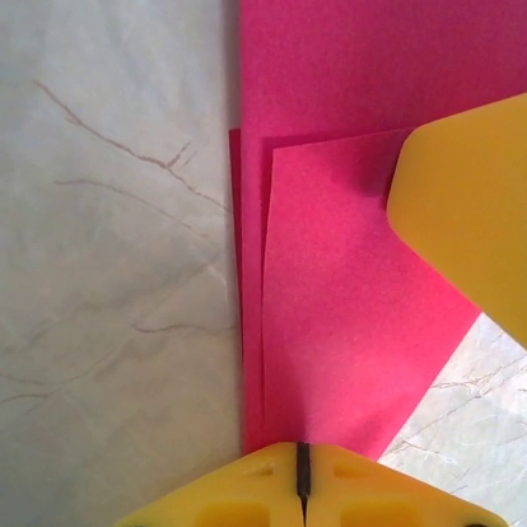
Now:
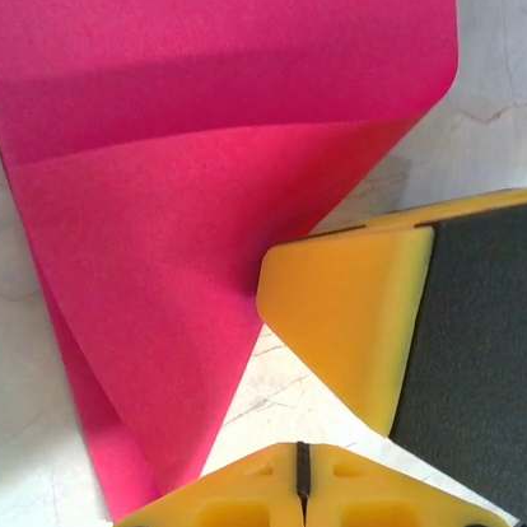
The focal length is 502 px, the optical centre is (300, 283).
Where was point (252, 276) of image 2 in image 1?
moved
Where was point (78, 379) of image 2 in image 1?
[253, 419]
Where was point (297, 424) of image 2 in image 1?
[422, 466]
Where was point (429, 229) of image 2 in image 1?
moved
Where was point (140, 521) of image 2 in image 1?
on the gripper
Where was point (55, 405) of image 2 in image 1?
[227, 444]
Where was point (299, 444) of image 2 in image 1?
on the gripper
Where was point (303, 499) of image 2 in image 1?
on the gripper
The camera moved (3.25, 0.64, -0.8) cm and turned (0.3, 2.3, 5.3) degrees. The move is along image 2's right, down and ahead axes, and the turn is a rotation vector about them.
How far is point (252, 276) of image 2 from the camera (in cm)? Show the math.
Match in image 1: it moved, so can't triangulate
Depth ≈ 10.9 cm
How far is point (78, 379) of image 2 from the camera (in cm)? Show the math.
Match in image 1: (253, 419)
Lens distortion: small
With the camera's turn undone = (253, 419) rotated by (-0.3, -2.3, -5.3) degrees = (246, 427)
Shift in x = 246 - 78 = 168 px
Pixels from centre = 246 - 300 = -54 px
Depth = (focal length × move right - pixels from centre × move ahead) / shift = (502 × 3.25 - (-54) × (-0.8)) / 168 = (1631.5 - 43.2) / 168 = 1588.3 / 168 = 9.5 cm
